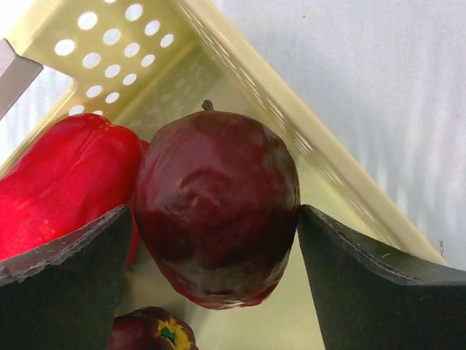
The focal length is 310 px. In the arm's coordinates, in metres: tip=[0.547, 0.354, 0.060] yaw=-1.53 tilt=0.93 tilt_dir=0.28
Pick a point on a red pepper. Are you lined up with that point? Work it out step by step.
Red pepper: at (49, 189)
Where the gripper would land if lowered vertically: (214, 212)
Error right in the image ~ -0.070 m
Error up in the image ~ 0.011 m
Image right, in the arm's axes = (cos(yaw), sin(yaw)) = (cos(-1.53), sin(-1.53)) = (0.041, -0.999)
Image up, in the arm's axes = (-sin(yaw), cos(yaw)) = (0.999, 0.041)
Move = error right * image right + error up * image up = -0.070 * (0.041, -0.999) + 0.011 * (0.999, 0.041) = (0.008, 0.070) m
Goal = tip + move = (0.547, 0.354) + (0.008, 0.070) = (0.555, 0.424) m
Distance to move = sqrt(0.008**2 + 0.070**2) = 0.070 m
Lined up (within 0.02 m)? 0.070 >= 0.02, so no
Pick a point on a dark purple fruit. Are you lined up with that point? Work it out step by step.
Dark purple fruit: at (218, 182)
Where the gripper would land if lowered vertically: (214, 212)
Error right in the image ~ 0.014 m
Error up in the image ~ 0.014 m
Image right, in the arm's axes = (cos(yaw), sin(yaw)) = (cos(-1.53), sin(-1.53)) = (0.041, -0.999)
Image up, in the arm's axes = (-sin(yaw), cos(yaw)) = (0.999, 0.041)
Move = error right * image right + error up * image up = 0.014 * (0.041, -0.999) + 0.014 * (0.999, 0.041) = (0.015, -0.013) m
Goal = tip + move = (0.547, 0.354) + (0.015, -0.013) = (0.562, 0.341) m
Distance to move = sqrt(0.015**2 + (-0.013)**2) = 0.01985 m
Lined up (within 0.02 m)? 0.01985 < 0.02, so yes
